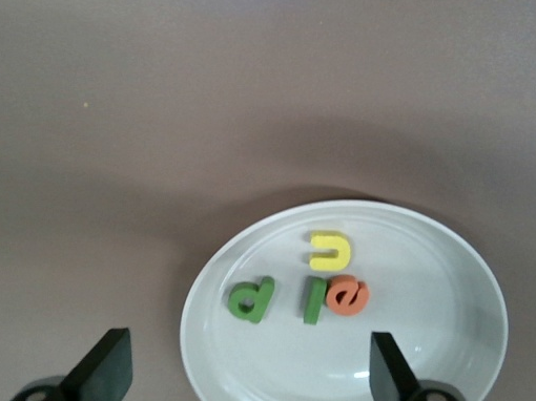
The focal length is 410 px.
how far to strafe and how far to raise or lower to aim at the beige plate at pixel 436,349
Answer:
Adjust 11.4 centimeters to the right and 5.5 centimeters down.
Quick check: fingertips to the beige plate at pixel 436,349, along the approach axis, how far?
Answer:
It's 9.6 centimeters.
